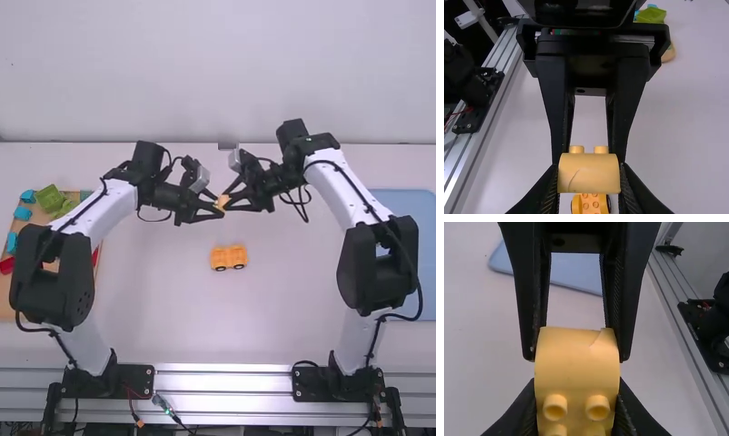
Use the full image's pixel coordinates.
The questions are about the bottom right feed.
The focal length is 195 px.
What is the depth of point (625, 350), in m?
0.077
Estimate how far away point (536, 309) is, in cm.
7.2
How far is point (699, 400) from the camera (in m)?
0.366
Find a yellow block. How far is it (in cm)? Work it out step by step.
Location: (576, 359)
Edges: (534, 381), (619, 381)
Apparent size = 619 - 534 = 85 px
True size ≈ 3.2 cm
Distance from the camera = focal length × true size / apparent size = 195 × 3.2 / 85 = 7.3 cm
